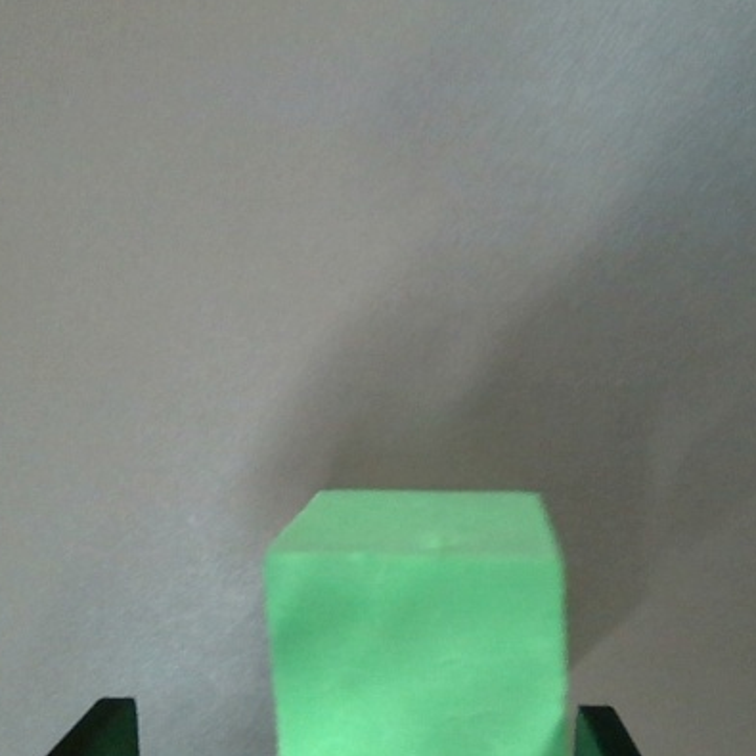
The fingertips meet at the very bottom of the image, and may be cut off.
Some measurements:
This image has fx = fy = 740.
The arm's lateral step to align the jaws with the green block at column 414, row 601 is 1.2 cm right.
